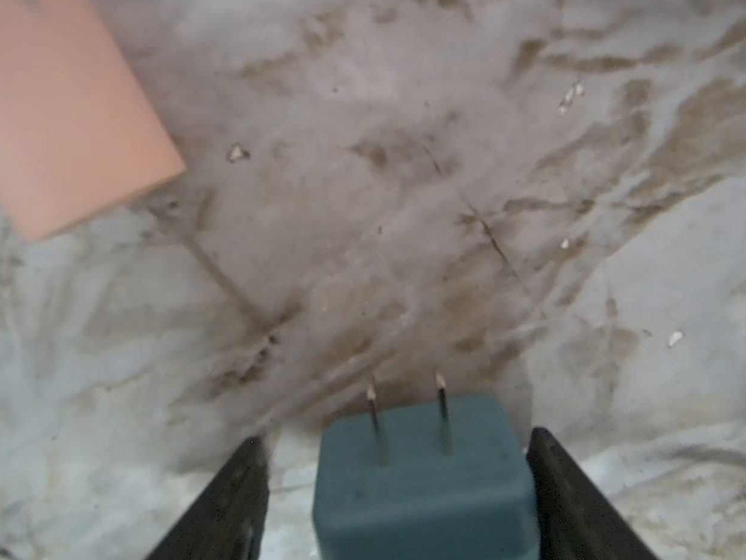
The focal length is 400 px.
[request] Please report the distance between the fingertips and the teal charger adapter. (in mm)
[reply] about 25 mm
